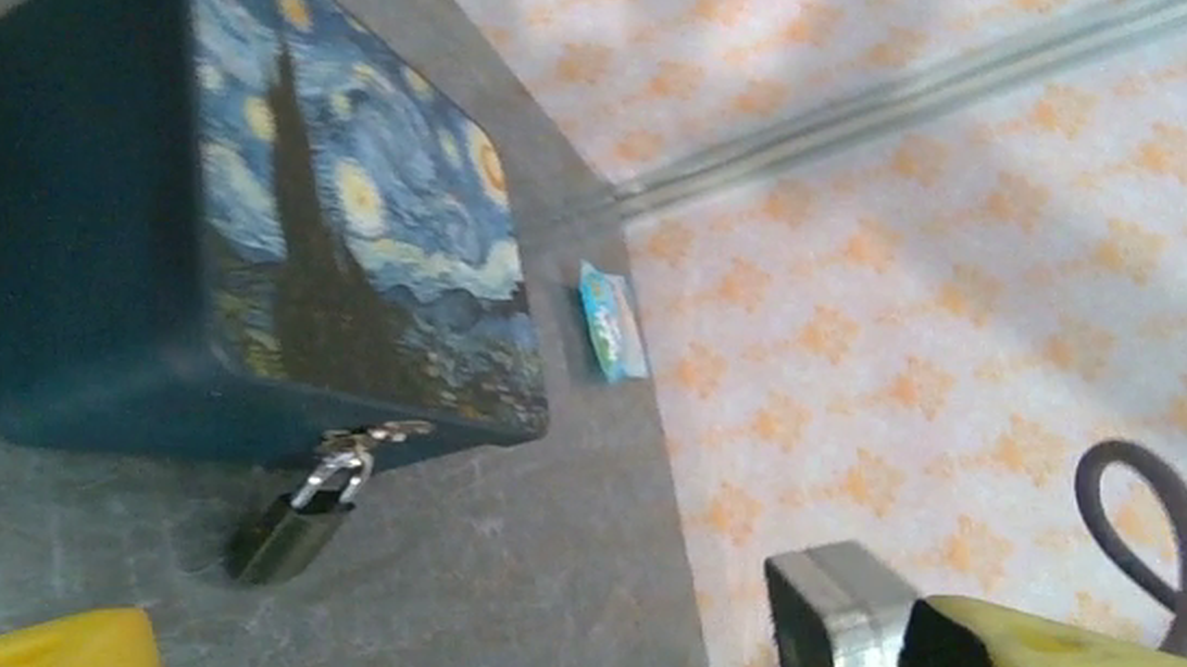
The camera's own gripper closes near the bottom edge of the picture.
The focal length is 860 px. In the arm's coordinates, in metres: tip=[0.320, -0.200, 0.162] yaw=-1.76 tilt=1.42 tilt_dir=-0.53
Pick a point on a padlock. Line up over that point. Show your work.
Padlock: at (292, 529)
Spot straight below the gripper: below the image
Offset right in the image ≈ 0.088 m
Offset up in the image ≈ 0.088 m
Image right, in the arm's axes = (cos(yaw), sin(yaw)) = (cos(-1.76), sin(-1.76)) = (-0.188, -0.982)
Image up, in the arm's axes = (-sin(yaw), cos(yaw)) = (0.982, -0.188)
Move = offset right × image right + offset up × image up = 0.088 × (-0.188, -0.982) + 0.088 × (0.982, -0.188) = (0.070, -0.103) m
Goal = tip + move = (0.320, -0.200) + (0.070, -0.103) = (0.390, -0.303) m
Distance to move = √(0.070² + (-0.103)²) = 0.125 m
Already lined up (within 0.02 m)? 0.125 ≥ 0.02, so no
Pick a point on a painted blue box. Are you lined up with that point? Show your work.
Painted blue box: at (253, 196)
Spot straight below the gripper: below the image
Offset right in the image ≈ -0.001 m
Offset up in the image ≈ 0.116 m
Image right, in the arm's axes = (cos(yaw), sin(yaw)) = (cos(-1.76), sin(-1.76)) = (-0.188, -0.982)
Image up, in the arm's axes = (-sin(yaw), cos(yaw)) = (0.982, -0.188)
Move = offset right × image right + offset up × image up = -0.001 × (-0.188, -0.982) + 0.116 × (0.982, -0.188) = (0.114, -0.021) m
Goal = tip + move = (0.320, -0.200) + (0.114, -0.021) = (0.434, -0.221) m
Distance to move = √(0.114² + (-0.021)²) = 0.116 m
Lined up (within 0.02 m)? 0.116 ≥ 0.02, so no
